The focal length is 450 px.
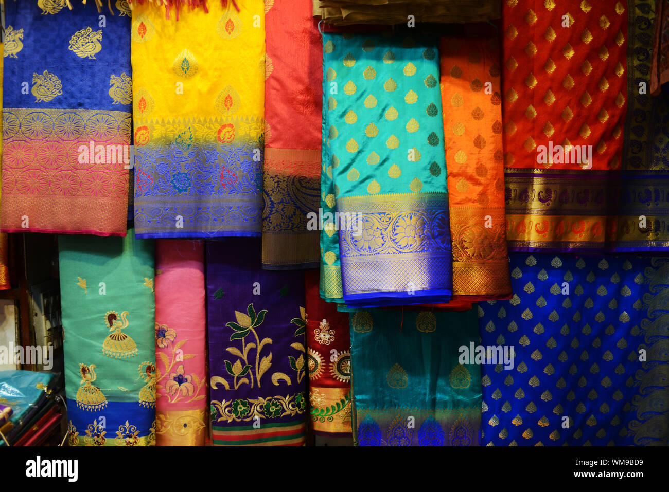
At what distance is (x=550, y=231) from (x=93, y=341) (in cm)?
149

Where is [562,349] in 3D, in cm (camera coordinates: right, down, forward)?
(73, 33, 143)

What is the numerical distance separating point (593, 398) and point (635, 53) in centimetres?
108

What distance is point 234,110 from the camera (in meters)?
1.37

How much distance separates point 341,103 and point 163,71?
56 centimetres

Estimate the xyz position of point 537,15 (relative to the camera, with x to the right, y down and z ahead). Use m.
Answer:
(0.59, -0.67, 1.30)

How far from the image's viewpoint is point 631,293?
1.46m

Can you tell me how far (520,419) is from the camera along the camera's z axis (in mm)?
1439

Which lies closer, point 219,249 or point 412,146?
point 412,146

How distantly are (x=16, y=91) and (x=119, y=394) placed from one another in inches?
39.1

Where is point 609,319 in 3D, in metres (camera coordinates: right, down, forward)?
(0.89, 0.24, 1.45)

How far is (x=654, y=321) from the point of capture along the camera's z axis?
146 cm

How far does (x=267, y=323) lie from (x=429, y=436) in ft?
2.07

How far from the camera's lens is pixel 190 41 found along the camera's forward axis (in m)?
1.36

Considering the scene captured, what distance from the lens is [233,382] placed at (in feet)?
4.91

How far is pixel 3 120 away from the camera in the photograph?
54.0 inches

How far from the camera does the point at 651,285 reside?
4.79ft

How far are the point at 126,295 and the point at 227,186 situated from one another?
0.49 m

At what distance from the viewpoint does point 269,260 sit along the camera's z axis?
4.42 ft
